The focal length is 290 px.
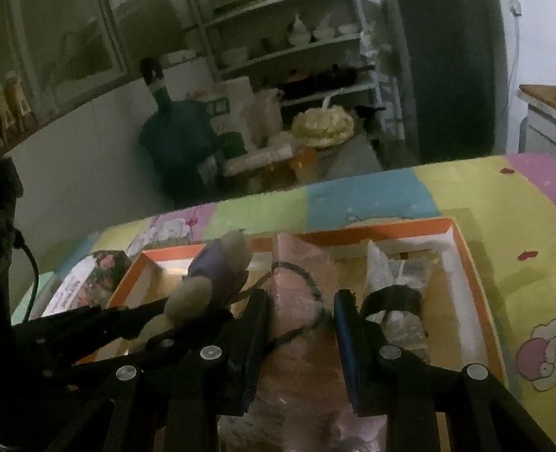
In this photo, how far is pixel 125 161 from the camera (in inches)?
33.78

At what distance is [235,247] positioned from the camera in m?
0.160

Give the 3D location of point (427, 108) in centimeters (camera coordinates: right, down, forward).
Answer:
(89.0, -71.7, 145.9)

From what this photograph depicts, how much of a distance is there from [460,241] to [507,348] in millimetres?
82

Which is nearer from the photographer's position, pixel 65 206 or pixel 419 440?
pixel 419 440

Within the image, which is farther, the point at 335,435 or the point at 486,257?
the point at 486,257

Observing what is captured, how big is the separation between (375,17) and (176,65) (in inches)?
52.52

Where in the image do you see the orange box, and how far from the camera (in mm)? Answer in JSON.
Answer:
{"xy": [468, 259], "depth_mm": 154}

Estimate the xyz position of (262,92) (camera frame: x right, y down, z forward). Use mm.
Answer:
(-83, -645, 1282)

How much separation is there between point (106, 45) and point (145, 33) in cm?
35.8

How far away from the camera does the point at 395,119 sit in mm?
1803

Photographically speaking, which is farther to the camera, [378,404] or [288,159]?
[288,159]

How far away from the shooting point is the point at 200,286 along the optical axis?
0.481ft

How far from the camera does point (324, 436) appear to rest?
8.4 cm

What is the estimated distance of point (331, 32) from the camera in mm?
1441

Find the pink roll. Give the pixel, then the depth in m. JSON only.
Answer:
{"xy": [305, 310], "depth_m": 0.118}

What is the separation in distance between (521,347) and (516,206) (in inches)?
6.14

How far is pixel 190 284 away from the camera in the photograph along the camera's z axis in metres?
0.148

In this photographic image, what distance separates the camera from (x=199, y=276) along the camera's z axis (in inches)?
5.99
